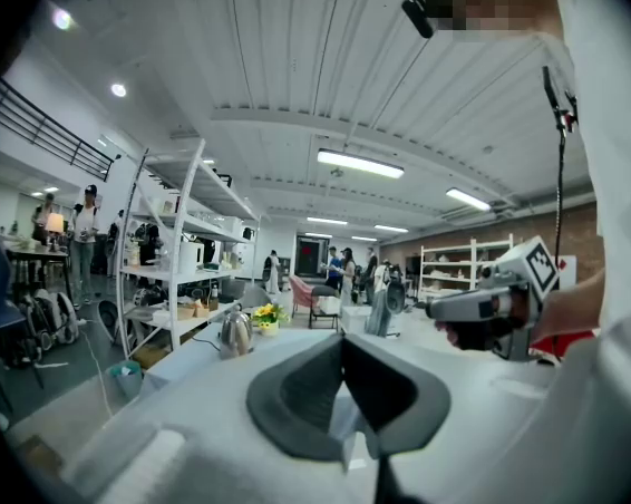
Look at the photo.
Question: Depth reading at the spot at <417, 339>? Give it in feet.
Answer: Around 7.6 feet

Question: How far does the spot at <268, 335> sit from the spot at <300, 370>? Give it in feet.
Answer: Around 3.2 feet

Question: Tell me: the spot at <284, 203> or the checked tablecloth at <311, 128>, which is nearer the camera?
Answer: This photo doesn't show any checked tablecloth.

